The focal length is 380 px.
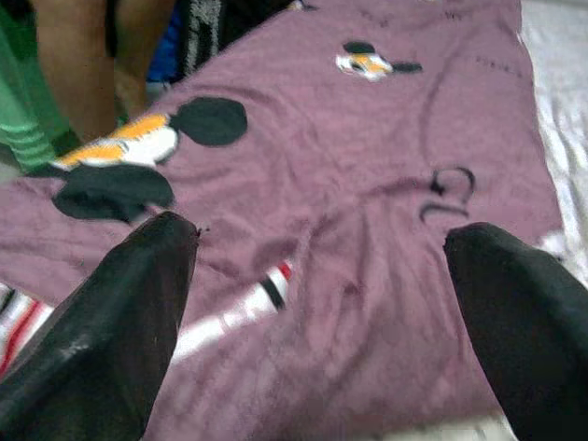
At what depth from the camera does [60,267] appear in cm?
22.8

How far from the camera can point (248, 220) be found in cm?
29.6

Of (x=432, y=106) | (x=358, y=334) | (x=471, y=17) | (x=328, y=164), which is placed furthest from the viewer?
(x=471, y=17)

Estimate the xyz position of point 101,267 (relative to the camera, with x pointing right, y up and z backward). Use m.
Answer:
(-0.034, -0.008, -0.068)

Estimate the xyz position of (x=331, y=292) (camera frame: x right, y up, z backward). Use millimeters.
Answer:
(20, -39, -207)

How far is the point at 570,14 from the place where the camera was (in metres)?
0.970

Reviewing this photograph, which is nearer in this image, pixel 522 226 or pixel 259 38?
pixel 522 226

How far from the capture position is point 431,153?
0.389 metres

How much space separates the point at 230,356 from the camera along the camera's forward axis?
7.44 inches

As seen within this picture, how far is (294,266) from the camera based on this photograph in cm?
22.0

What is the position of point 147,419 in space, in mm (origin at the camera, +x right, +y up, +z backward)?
(-28, -38, -72)

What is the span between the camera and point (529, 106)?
52.4cm

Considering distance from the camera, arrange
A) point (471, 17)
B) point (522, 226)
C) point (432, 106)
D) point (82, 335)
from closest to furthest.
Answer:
point (82, 335) → point (522, 226) → point (432, 106) → point (471, 17)

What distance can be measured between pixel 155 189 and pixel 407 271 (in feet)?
0.713

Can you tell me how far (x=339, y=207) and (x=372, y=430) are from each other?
132mm

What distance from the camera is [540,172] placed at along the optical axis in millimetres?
365

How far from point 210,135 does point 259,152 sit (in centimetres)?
6.1

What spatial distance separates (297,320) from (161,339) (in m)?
0.122

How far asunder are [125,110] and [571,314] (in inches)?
43.79

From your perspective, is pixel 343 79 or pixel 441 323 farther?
pixel 343 79

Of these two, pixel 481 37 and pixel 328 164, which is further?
pixel 481 37

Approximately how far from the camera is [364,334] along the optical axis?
189 millimetres

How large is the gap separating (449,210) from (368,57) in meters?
0.366
